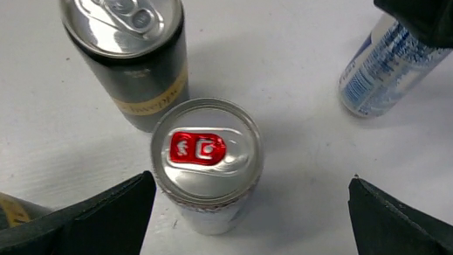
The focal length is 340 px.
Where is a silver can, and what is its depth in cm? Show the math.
Pixel: (206, 143)
Edges: (167, 195), (256, 127)
Apparent size = √((256 − 167)² + (195 − 127)²) = 112 px
True size ≈ 5.0 cm
Distance = focal length × true size ÷ apparent size = 340 × 5.0 ÷ 112 = 15.2 cm
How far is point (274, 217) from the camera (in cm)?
27.8
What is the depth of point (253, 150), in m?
0.158
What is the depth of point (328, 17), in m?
0.356
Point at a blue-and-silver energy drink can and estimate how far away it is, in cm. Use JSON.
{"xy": [392, 60], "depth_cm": 22.6}
